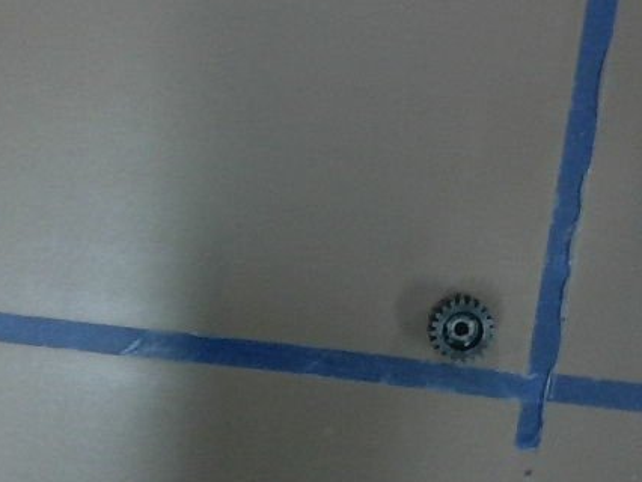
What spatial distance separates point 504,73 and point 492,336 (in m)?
0.09

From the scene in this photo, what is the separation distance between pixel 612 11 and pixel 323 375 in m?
0.15

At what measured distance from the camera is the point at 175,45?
0.770 ft

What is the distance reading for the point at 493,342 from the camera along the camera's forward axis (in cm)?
23.3

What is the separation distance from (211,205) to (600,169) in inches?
5.09

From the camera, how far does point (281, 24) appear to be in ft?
0.76

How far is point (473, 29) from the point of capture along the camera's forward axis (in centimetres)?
22.8

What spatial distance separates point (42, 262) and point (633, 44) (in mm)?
208

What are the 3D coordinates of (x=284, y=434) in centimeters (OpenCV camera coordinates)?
(-1.3, 6.7, 24.0)

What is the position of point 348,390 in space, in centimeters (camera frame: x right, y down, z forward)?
(1.0, 5.2, 23.8)

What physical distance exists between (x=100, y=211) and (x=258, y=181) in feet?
0.18

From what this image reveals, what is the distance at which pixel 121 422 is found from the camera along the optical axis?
0.24 meters

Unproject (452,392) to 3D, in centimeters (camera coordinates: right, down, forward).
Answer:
(4.5, 5.2, 23.5)

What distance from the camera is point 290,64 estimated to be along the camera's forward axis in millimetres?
232

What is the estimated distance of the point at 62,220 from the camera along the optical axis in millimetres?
241

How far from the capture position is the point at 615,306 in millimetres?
230

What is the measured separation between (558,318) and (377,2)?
4.73 inches

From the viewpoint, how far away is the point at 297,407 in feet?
0.79
